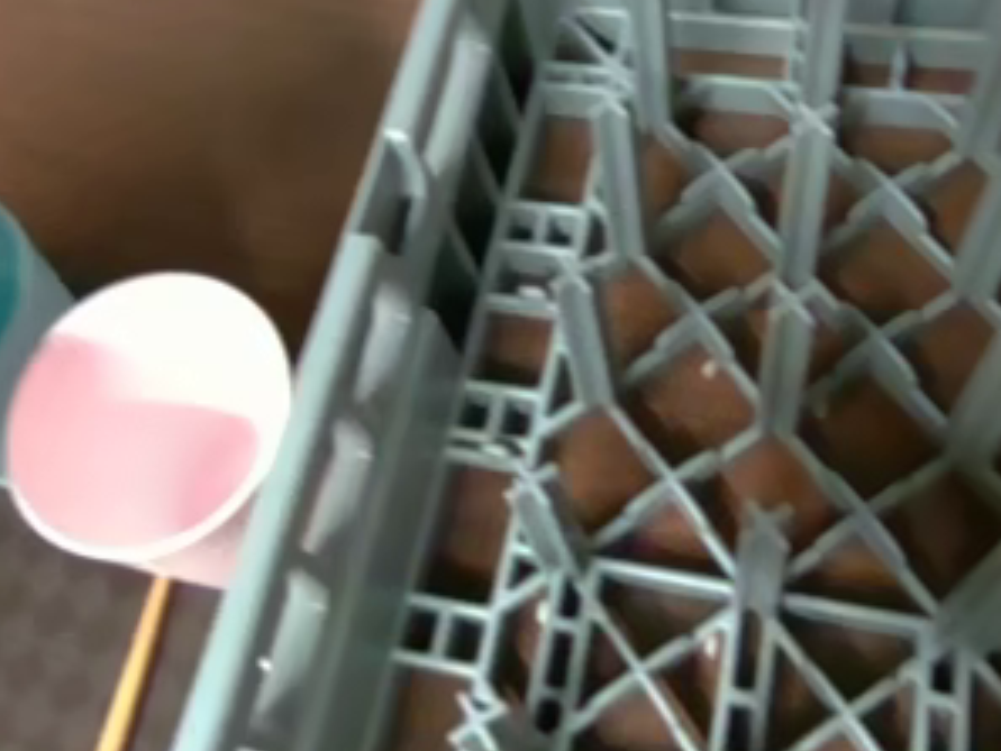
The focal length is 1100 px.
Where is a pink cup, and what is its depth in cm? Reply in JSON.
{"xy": [156, 388], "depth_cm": 28.0}
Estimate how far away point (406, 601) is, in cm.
30.7
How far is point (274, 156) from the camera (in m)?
0.42
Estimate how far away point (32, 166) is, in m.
0.44
